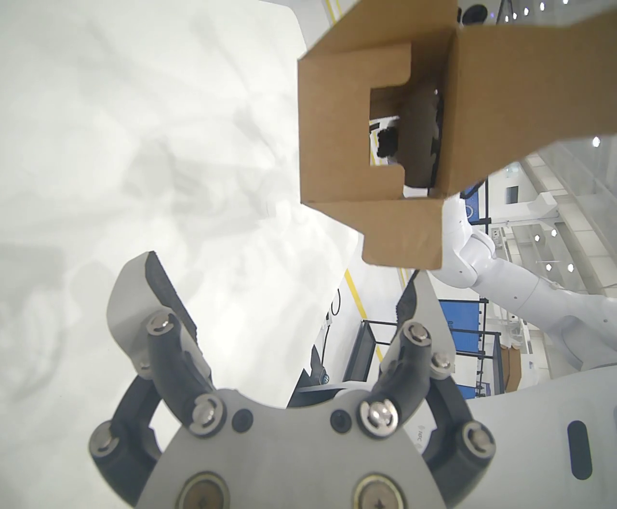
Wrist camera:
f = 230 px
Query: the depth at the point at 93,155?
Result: approx. 7.4 inches
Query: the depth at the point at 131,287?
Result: approx. 3.3 inches
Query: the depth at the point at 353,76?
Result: approx. 4.5 inches
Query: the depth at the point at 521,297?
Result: approx. 16.4 inches
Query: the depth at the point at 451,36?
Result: approx. 3.7 inches
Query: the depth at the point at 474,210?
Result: approx. 103.5 inches
